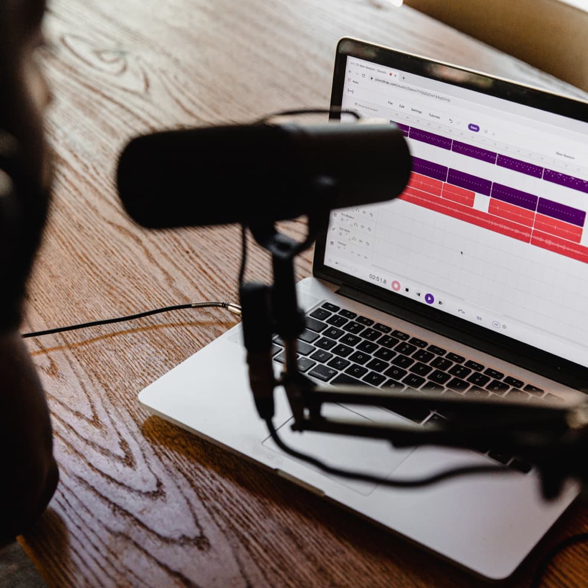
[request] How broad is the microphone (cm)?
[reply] That'd be about 6.1 centimeters.
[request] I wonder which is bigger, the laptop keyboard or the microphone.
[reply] I think the laptop keyboard.
